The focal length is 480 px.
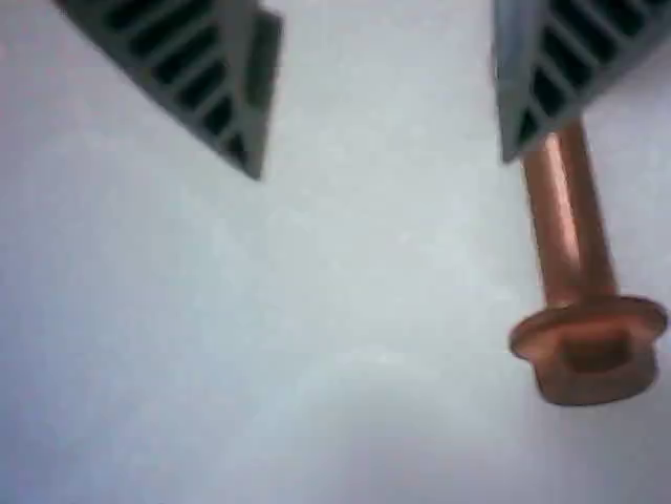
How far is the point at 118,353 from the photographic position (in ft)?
0.53

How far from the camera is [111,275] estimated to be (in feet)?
0.50

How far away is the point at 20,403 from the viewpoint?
16.3 cm

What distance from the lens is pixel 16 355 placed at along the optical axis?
0.16 metres

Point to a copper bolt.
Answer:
[571,261]

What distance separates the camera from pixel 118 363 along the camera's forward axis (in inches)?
6.44

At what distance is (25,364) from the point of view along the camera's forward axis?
0.16 m
